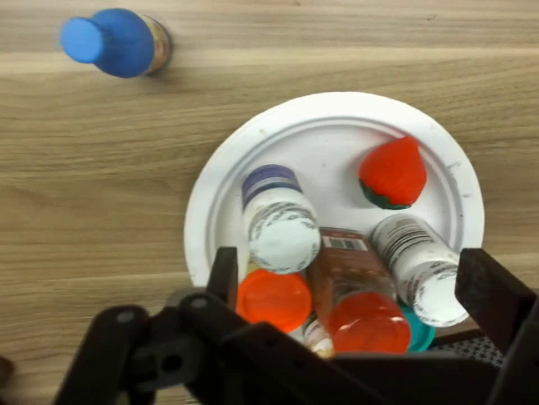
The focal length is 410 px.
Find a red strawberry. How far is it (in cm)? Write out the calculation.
Pixel: (394, 171)
Edge pixels: (360, 185), (424, 166)
Size in pixels = √((424 − 360)² + (185 − 166)²) = 67 px
Actual size ≈ 4.1 cm
Depth = focal length × actual size / size in pixels = 410 × 4.1 / 67 = 25.1 cm
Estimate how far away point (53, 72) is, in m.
0.268
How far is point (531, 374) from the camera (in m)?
0.081
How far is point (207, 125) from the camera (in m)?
0.286
